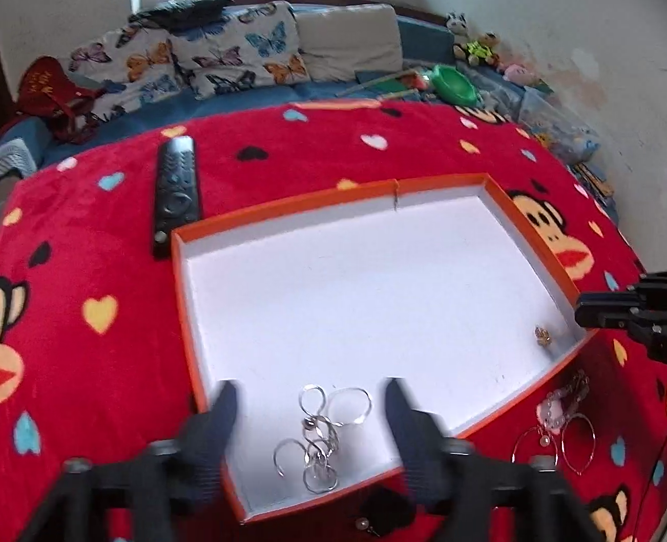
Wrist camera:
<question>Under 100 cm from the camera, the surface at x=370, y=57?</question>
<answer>no</answer>
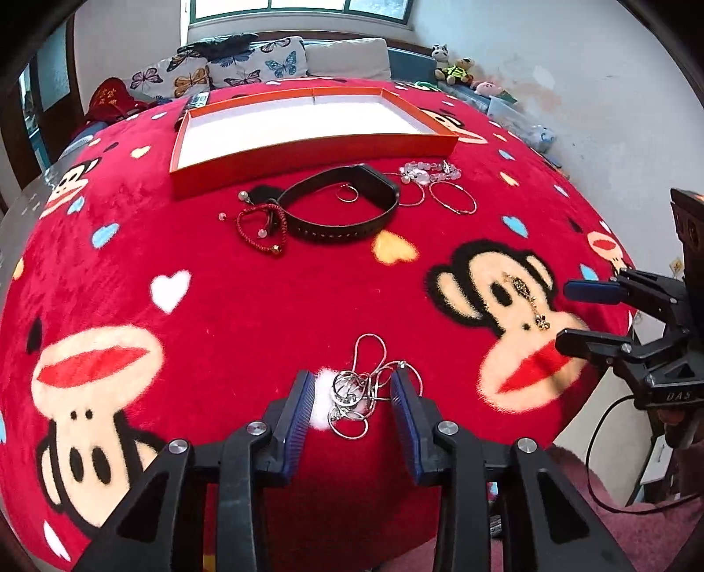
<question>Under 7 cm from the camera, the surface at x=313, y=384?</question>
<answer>no</answer>
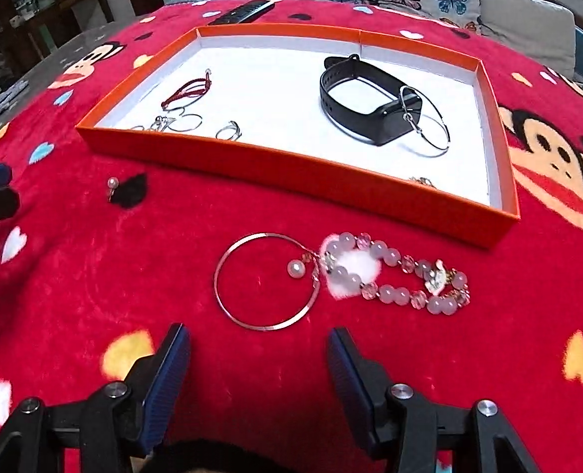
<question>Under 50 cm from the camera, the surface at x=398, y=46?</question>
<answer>yes</answer>
